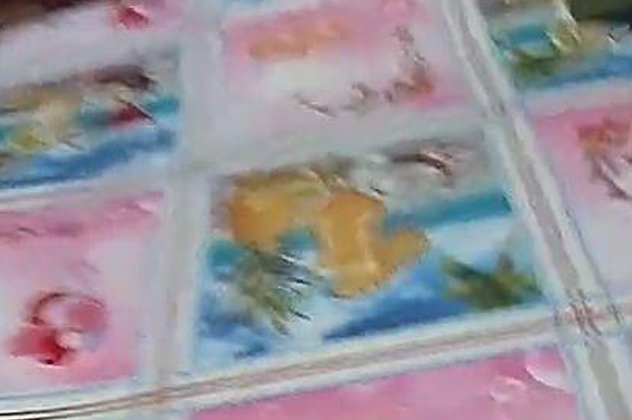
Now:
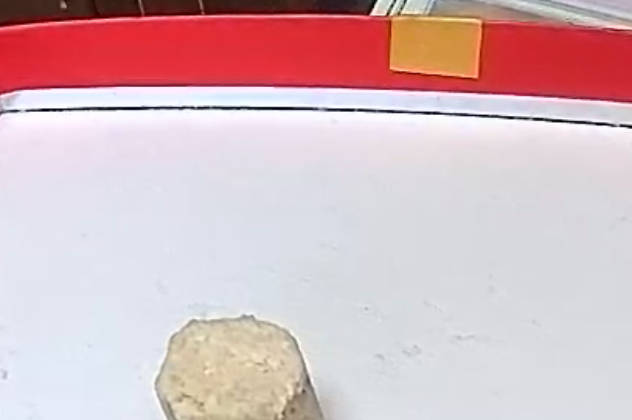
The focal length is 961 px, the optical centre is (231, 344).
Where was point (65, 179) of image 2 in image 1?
out of view
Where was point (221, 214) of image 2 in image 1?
out of view
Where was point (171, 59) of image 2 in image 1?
out of view
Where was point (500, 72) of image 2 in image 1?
out of view
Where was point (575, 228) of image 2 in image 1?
out of view
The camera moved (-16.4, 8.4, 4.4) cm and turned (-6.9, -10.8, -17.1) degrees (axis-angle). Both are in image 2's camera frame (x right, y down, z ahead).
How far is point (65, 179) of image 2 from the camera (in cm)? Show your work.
Match in image 1: out of view, so can't triangulate
Estimated depth ≈ 25.4 cm
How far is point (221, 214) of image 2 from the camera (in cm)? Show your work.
Match in image 1: out of view, so can't triangulate
Estimated depth ≈ 23.4 cm
